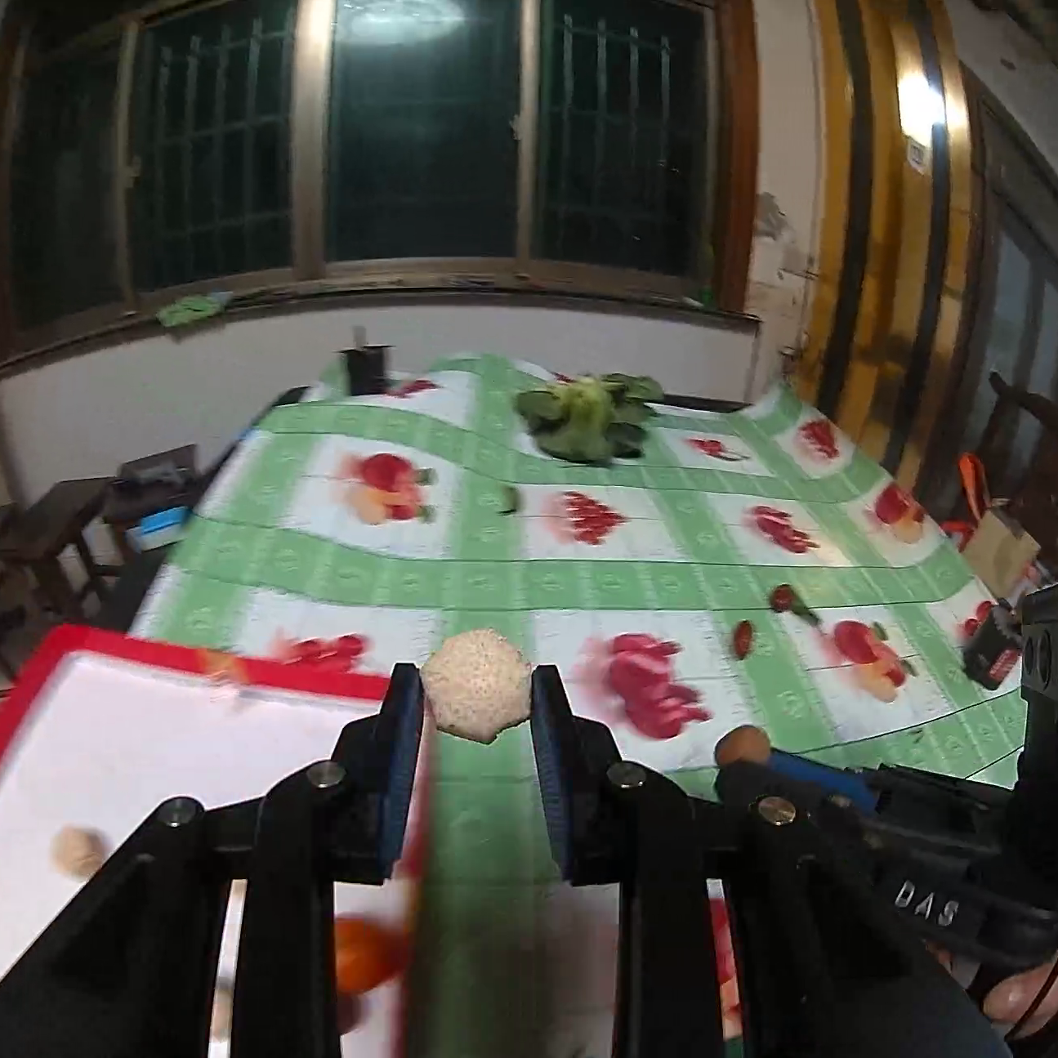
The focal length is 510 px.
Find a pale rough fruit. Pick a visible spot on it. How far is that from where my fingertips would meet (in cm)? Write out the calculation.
Where the fingertips would meet: pixel (475, 680), depth: about 13.1 cm
Pale rough fruit: pixel (479, 680), depth: about 11.1 cm
Ahead = object depth - fingertip depth = 11.1 - 13.1 = -2.0 cm
Right of the fingertips: about 0.1 cm
Down from the fingertips: about -0.5 cm
Straight-line distance = sqrt(ahead^2 + right^2 + down^2) = sqrt((-2.0)^2 + 0.1^2 + (-0.5)^2) = 2.1 cm
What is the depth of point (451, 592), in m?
0.37
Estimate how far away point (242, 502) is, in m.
0.40
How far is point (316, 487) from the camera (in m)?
0.42
